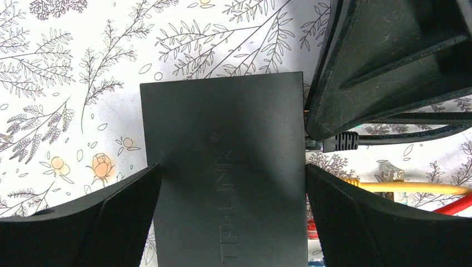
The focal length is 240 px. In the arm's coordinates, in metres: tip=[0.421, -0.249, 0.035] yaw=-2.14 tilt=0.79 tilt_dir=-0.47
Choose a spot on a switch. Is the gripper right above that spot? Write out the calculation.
Switch: at (222, 128)
Spot straight below the gripper: (233, 166)
Error right in the image: about -0.006 m
Error up in the image: about 0.024 m
Image right, in the arm's axes = (cos(yaw), sin(yaw)) = (cos(-2.14), sin(-2.14)) = (-0.539, -0.842)
Image up, in the arm's axes = (-sin(yaw), cos(yaw)) = (0.842, -0.539)
Move = error right * image right + error up * image up = -0.006 * (-0.539, -0.842) + 0.024 * (0.842, -0.539) = (0.023, -0.008) m
Target = tip + move = (0.421, -0.249) + (0.023, -0.008) = (0.444, -0.257) m
Length of the move = sqrt(0.023^2 + (-0.008)^2) = 0.024 m
Lined up (within 0.02 m)? 0.024 >= 0.02, so no
